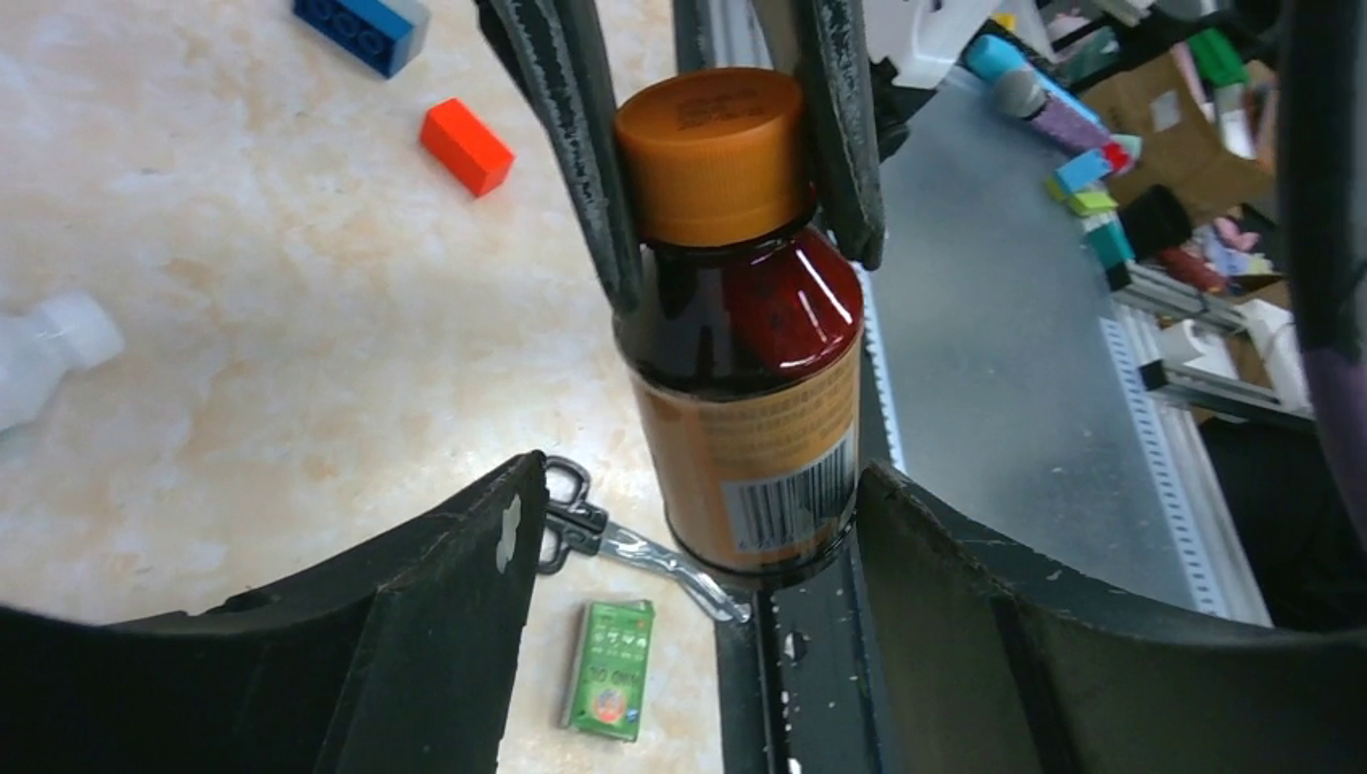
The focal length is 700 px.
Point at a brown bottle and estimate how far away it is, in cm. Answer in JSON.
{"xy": [737, 337], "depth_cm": 10.6}
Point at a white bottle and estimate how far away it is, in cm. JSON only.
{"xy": [63, 337], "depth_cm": 26.3}
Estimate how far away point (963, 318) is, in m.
0.621
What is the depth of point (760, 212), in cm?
9.8
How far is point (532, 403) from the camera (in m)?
0.389
